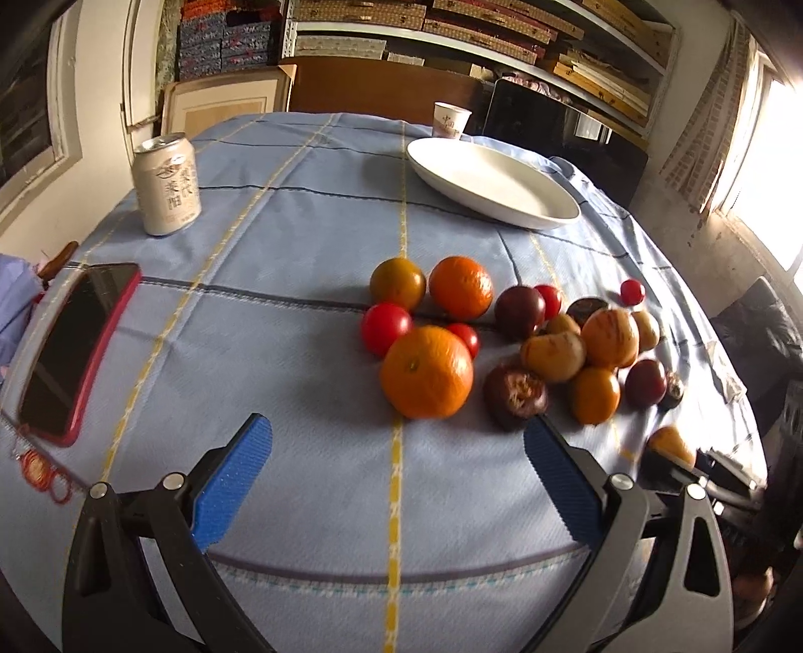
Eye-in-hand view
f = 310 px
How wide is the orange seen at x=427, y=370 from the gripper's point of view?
About 4.6 centimeters across.

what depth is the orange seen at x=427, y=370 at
The camera is 14.0 centimeters from the orange seen at x=427, y=370.

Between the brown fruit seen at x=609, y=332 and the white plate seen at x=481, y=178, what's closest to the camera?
The brown fruit, I think.

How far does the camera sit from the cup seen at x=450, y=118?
It's about 47.4 centimeters away.

